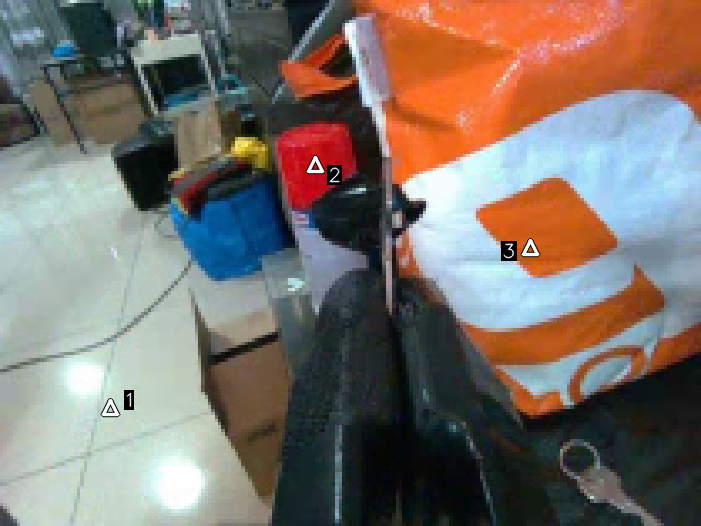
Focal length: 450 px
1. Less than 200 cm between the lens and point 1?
yes
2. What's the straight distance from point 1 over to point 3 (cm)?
approx. 115.3 cm
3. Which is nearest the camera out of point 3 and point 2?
point 3
